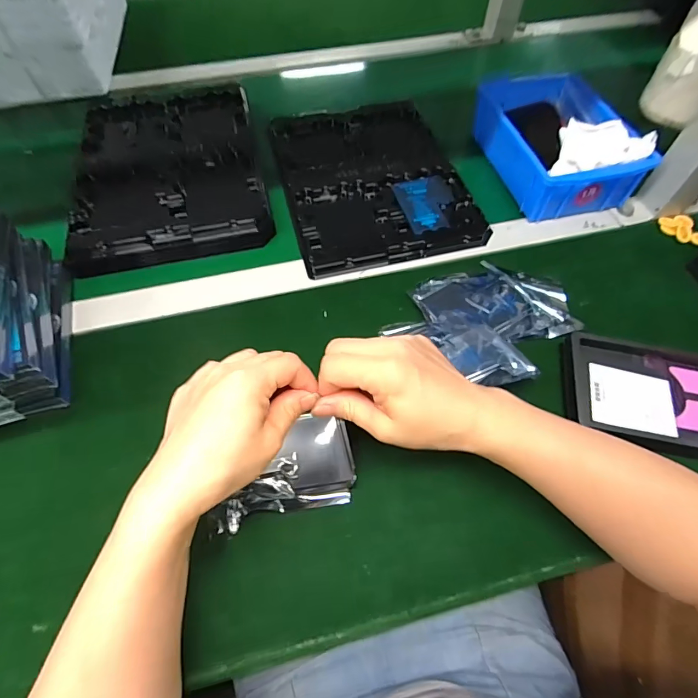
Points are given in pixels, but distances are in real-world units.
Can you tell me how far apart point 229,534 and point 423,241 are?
34.0 cm

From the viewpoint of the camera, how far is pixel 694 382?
1.194 feet

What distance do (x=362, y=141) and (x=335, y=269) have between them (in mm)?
224

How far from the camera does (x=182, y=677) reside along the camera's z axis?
258 mm

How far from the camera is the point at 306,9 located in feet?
2.743

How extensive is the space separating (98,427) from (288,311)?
0.200m

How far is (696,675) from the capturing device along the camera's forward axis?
14.69 inches

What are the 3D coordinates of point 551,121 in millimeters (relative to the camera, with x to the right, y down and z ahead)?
(274, -308, 553)

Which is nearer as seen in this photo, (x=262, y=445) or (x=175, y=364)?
(x=262, y=445)

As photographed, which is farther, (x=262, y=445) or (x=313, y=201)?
(x=313, y=201)

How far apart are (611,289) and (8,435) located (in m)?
0.582

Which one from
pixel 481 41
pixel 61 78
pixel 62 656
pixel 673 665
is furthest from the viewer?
pixel 481 41

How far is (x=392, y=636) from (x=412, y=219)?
0.494 meters

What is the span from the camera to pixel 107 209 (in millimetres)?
474

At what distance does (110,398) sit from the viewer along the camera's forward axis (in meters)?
0.373

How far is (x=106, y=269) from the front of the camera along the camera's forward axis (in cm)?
43.7

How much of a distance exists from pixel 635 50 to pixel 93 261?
1.025 meters

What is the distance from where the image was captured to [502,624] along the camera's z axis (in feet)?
1.582

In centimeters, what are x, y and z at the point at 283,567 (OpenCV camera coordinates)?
(-4.8, 15.8, 29.6)

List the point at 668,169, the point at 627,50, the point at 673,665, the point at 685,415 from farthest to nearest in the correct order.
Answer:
the point at 627,50 > the point at 668,169 > the point at 673,665 > the point at 685,415

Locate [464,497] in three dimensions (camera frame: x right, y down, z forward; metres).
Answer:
(0.088, 0.113, 0.311)

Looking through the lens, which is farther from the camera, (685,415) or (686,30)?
(686,30)

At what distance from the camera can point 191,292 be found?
43.9 centimetres
